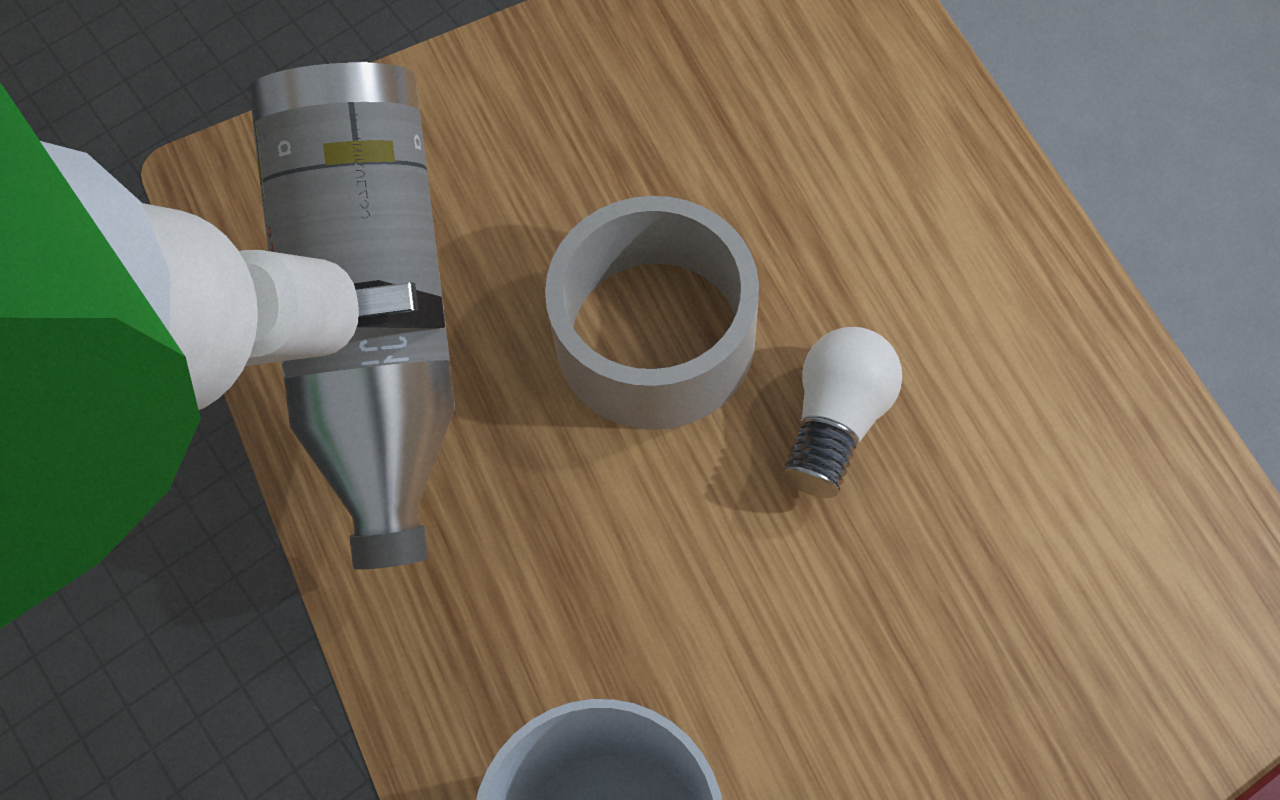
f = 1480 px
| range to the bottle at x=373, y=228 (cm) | 56 |
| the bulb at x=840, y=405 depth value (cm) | 62 |
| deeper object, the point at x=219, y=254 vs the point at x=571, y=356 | point at x=571, y=356 |
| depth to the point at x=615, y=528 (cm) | 64 |
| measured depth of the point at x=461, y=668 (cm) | 62 |
